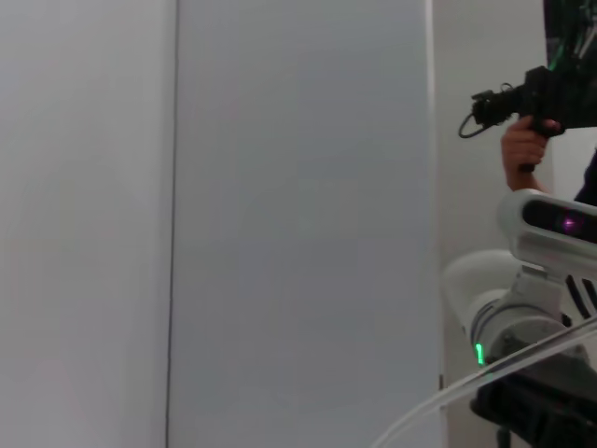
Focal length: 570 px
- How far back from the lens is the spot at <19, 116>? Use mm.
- 573 millimeters
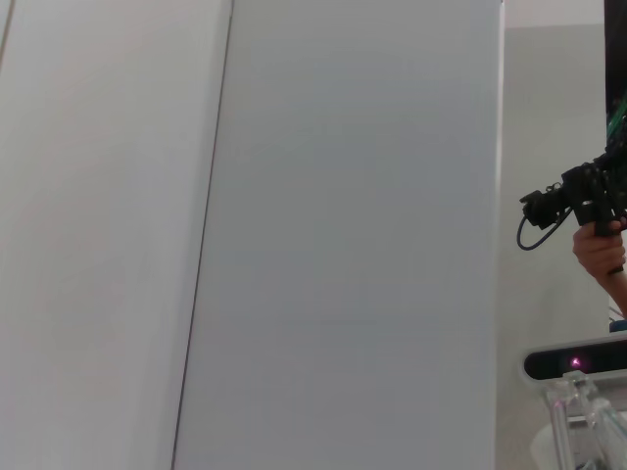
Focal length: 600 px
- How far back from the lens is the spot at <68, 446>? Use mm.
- 584 millimeters
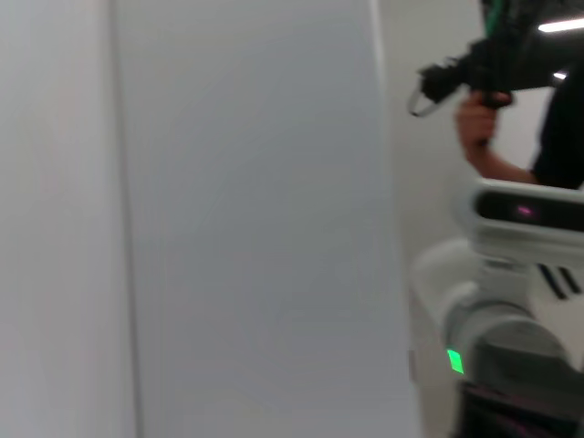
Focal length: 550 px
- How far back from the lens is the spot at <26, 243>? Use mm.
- 610 millimeters
